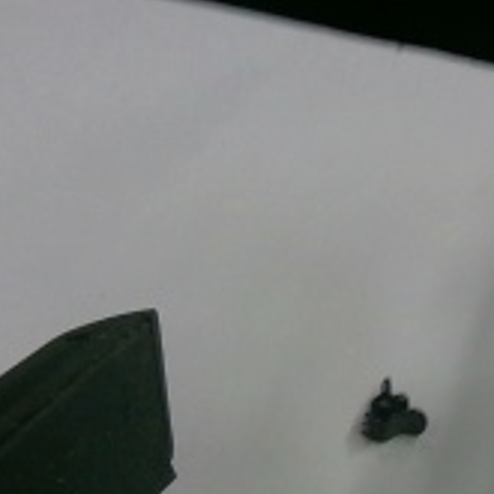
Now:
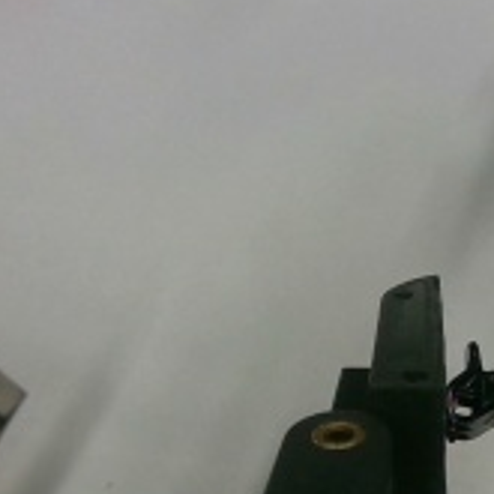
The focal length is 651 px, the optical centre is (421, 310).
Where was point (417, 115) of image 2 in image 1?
[358, 316]
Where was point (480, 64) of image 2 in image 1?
[440, 251]
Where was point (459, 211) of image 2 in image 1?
[417, 467]
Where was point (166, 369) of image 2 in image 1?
out of view
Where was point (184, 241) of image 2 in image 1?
out of view
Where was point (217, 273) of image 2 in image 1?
out of view
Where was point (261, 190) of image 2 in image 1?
hidden
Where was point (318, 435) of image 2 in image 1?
on the gripper
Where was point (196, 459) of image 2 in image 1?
out of view
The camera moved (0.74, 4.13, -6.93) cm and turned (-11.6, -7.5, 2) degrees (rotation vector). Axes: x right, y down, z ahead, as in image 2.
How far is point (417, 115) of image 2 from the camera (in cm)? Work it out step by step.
Match in image 1: (358, 316)
Lens distortion: small
Corrected for the turn = (358, 316) rotated by (11.6, 7.5, -2) degrees = (441, 183)
Shift in y = 183 - 115 = 68 px
Pixels from centre = 183 - 310 = -127 px
Depth = (focal length * move down - pixels from centre * move ahead) / shift = (651 * 4.13 - (-127) * (-6.93)) / 68 = (2688.63 - 880.11) / 68 = 1808.52 / 68 = 26.6 cm
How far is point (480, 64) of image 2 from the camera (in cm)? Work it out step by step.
Match in image 1: (440, 251)
Lens distortion: small
Corrected for the turn = (440, 251) rotated by (11.6, 7.5, -2) degrees = (524, 110)
Shift in y = 110 - 64 = 46 px
Pixels from centre = 110 - 310 = -200 px
Depth = (focal length * move down - pixels from centre * move ahead) / shift = (651 * 4.13 - (-200) * (-6.93)) / 46 = (2688.63 - 1386) / 46 = 1302.63 / 46 = 28.3 cm
